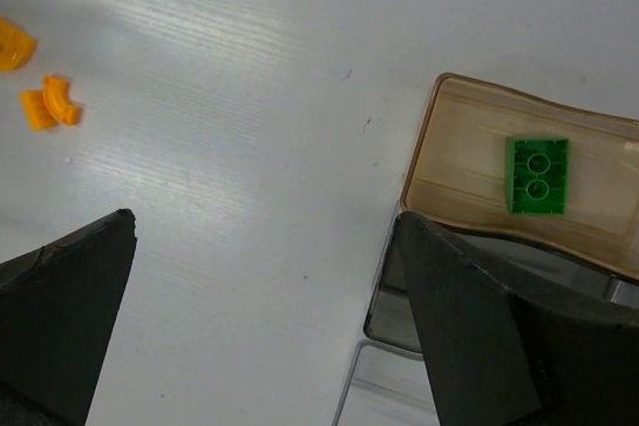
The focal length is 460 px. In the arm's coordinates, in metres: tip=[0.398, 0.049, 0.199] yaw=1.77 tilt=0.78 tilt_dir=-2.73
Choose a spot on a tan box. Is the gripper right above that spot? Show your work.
Tan box: pixel (460, 137)
Going straight down, the gripper lands at: (332, 161)
Offset right in the picture ~ 0.087 m
Offset up in the picture ~ 0.017 m
Picture right, in the arm's axes = (cos(yaw), sin(yaw)) = (cos(1.77), sin(1.77)) = (-0.198, 0.980)
Picture up, in the arm's axes = (-sin(yaw), cos(yaw)) = (-0.980, -0.198)
Move = offset right * picture right + offset up * picture up = 0.087 * (-0.198, 0.980) + 0.017 * (-0.980, -0.198) = (-0.034, 0.082) m
Goal = tip + move = (0.398, 0.049) + (-0.034, 0.082) = (0.364, 0.131) m
Distance to move = sqrt((-0.034)**2 + 0.082**2) = 0.089 m
Lined up (within 0.02 m)? 0.089 >= 0.02, so no
